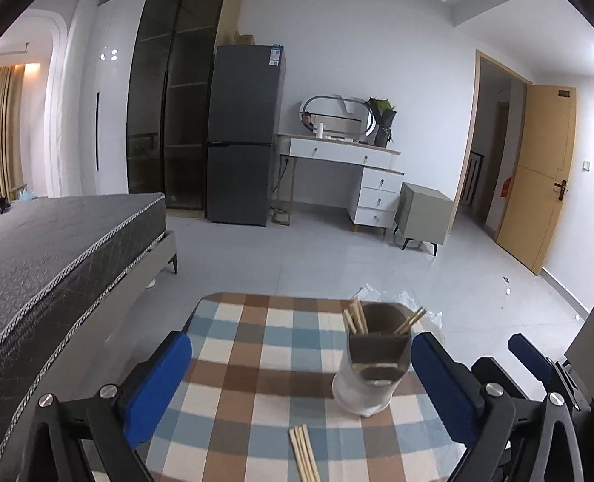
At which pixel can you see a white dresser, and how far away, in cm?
(378, 180), 190.1 cm

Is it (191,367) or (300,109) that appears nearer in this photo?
(191,367)

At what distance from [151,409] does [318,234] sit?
1.97m

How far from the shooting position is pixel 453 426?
2.35 inches

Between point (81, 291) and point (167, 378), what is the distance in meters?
0.79

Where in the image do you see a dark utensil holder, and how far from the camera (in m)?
(379, 347), 0.376 m

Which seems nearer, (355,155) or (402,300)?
(402,300)

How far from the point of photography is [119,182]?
6.387 feet

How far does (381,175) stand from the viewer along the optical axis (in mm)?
1886

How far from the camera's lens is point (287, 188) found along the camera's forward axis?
7.630 ft

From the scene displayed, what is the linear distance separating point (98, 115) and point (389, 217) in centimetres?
274.0

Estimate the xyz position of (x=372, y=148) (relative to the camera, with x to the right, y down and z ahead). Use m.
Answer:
(0.555, -0.691, 1.804)

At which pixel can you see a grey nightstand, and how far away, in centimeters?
[423, 214], 178.2 centimeters

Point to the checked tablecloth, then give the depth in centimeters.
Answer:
[257,380], 42.9 centimeters

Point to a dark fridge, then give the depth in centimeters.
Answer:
[245, 138], 172.4 centimeters

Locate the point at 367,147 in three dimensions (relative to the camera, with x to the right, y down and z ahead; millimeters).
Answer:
(515, -693, 1800)

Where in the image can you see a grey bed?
(45, 252)

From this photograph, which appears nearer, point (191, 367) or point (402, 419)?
point (402, 419)

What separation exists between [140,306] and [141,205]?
45.6 cm

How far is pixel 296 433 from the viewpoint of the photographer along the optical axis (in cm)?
33.2

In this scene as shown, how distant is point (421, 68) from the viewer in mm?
1831

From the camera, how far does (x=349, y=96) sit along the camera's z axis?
6.560 feet

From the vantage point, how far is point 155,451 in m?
0.26
